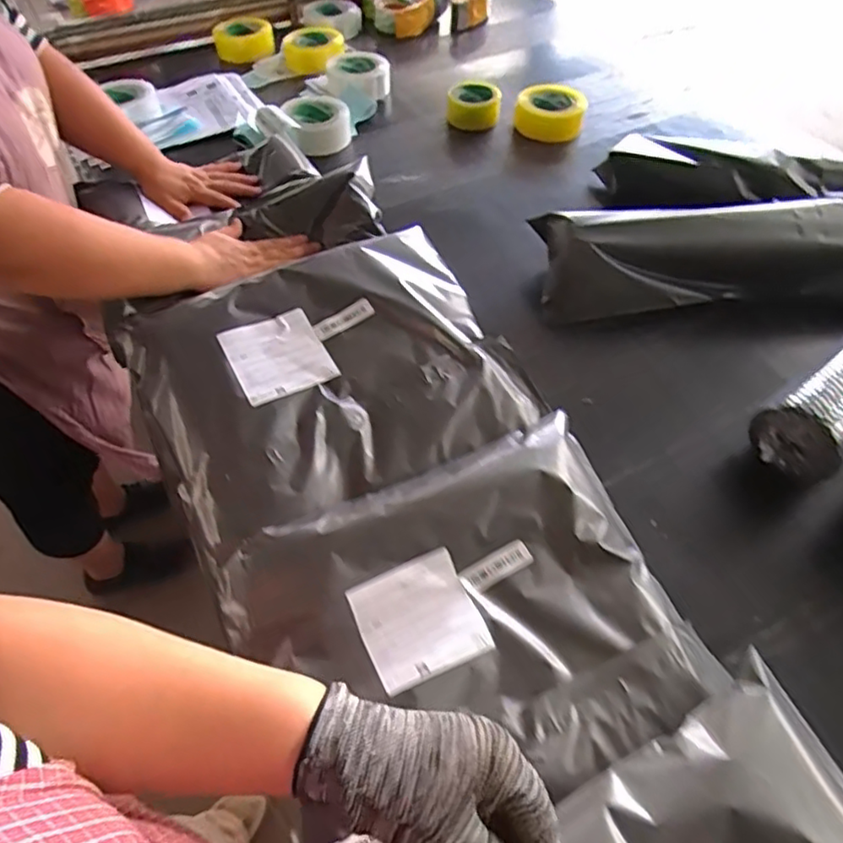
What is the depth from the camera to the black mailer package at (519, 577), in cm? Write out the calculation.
Edge pixels: (233, 648), (572, 435)
True size across the view ≈ 34.2 cm
Apparent size = sqrt((572 - 233)^2 + (648 - 435)^2) = 400 px
Focal length ≈ 620 px
Distance = focal length * true size / apparent size = 620 * 34.2 / 400 = 53.0 cm
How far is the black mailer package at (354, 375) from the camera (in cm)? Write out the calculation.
Edge pixels: (150, 441), (470, 303)
True size across the view ≈ 37.5 cm
Apparent size = sqrt((470 - 150)^2 + (441 - 303)^2) = 348 px
Distance = focal length * true size / apparent size = 620 * 37.5 / 348 = 66.8 cm
